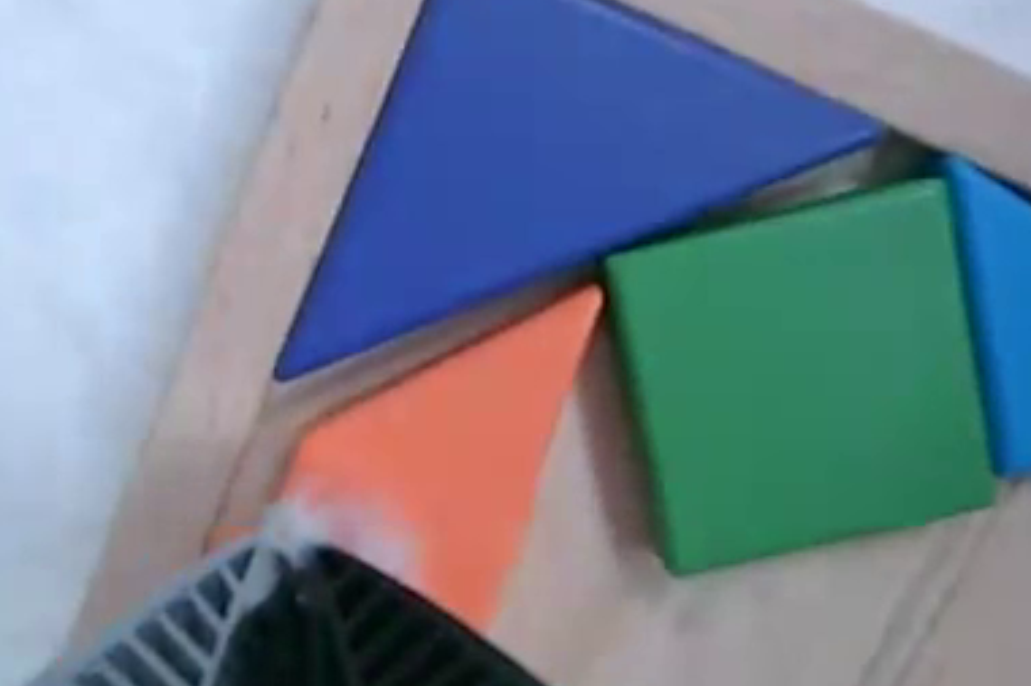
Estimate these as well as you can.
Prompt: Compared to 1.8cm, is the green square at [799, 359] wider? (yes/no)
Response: Yes

